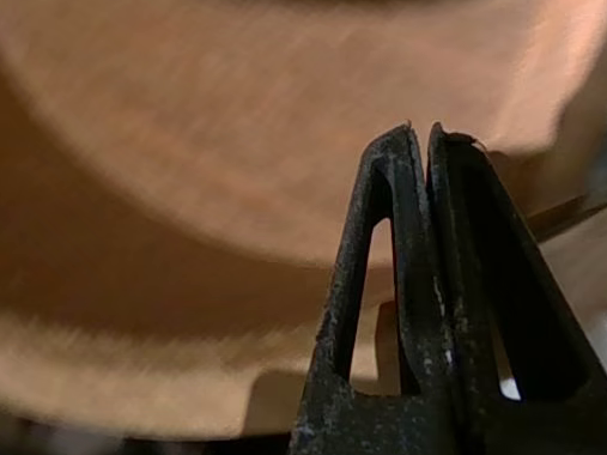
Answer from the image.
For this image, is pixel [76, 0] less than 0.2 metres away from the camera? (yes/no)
No.

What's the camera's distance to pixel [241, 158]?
It's about 0.263 metres away.

